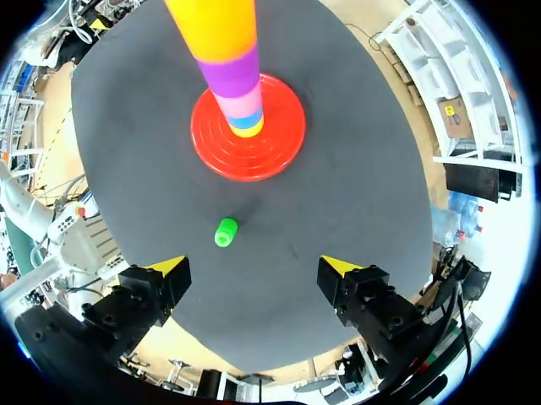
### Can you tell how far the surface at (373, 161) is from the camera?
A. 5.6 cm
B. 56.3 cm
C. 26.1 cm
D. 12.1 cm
C

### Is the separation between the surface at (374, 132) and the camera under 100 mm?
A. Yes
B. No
B

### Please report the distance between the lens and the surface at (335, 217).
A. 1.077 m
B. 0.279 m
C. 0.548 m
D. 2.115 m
B

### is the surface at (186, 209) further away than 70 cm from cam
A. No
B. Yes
A

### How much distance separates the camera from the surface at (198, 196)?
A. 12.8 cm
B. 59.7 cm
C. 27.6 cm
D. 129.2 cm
C

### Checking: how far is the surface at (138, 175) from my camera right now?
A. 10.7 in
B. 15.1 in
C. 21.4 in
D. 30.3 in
A

